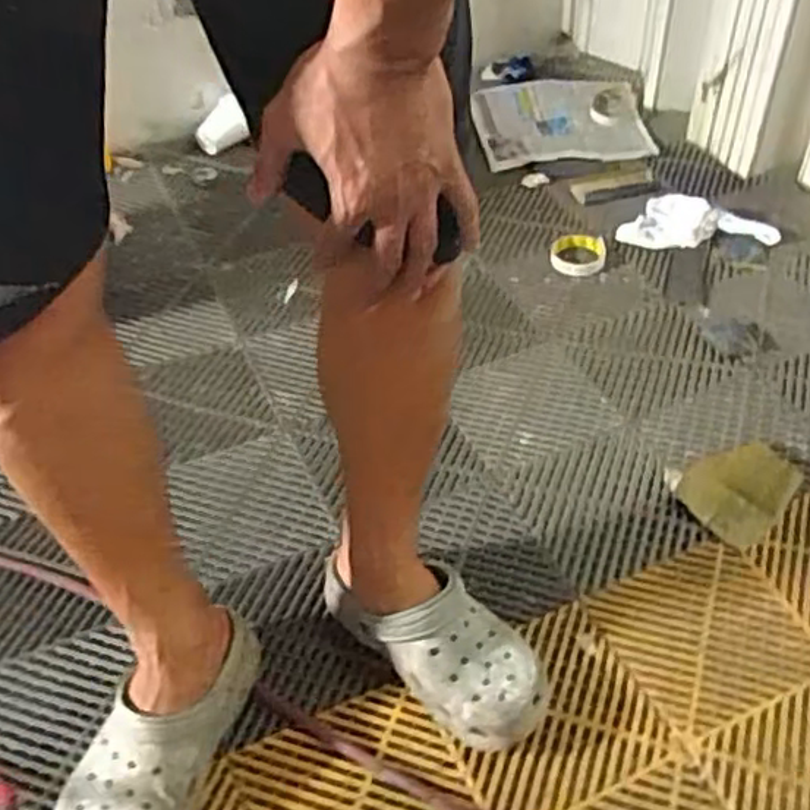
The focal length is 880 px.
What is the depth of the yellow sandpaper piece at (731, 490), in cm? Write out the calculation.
Edge pixels: (689, 463), (771, 530)
Actual size: about 13.1 cm
Size in pixels = sqrt((771 - 689)^2 + (530 - 463)^2) = 106 px
Depth = focal length * actual size / size in pixels = 880 * 13.1 / 106 = 108.8 cm
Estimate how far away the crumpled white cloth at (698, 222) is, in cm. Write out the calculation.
Edge pixels: (614, 238), (780, 233)
Actual size: about 27.3 cm
Size in pixels = sqrt((780 - 614)^2 + (238 - 233)^2) = 166 px
Depth = focal length * actual size / size in pixels = 880 * 27.3 / 166 = 144.7 cm
